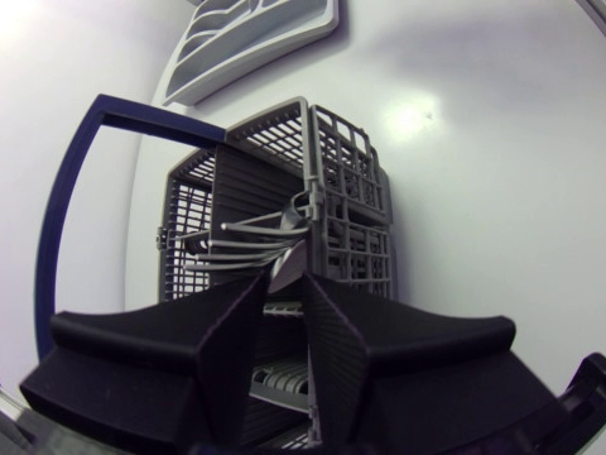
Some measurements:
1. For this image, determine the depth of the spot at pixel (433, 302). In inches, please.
about 7.5 inches
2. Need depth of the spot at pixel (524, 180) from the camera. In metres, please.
about 0.158 metres
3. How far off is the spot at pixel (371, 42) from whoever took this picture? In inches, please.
about 10.0 inches
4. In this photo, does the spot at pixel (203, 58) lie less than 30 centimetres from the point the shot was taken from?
no
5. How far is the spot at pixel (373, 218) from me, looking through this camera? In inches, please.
about 6.7 inches
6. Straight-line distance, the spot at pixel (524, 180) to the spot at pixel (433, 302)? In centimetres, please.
about 11.2 centimetres
